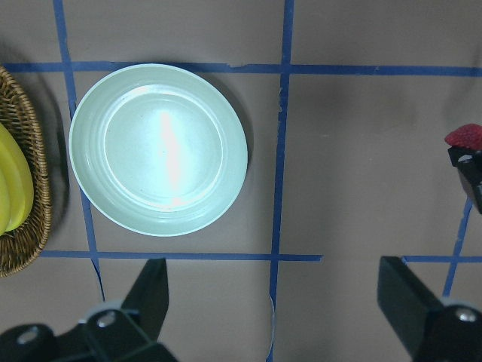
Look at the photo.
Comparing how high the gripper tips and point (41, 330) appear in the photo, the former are higher.
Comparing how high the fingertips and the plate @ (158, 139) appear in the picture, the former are lower.
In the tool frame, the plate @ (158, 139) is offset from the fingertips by 118 mm to the left, 33 mm up and 252 mm forward.
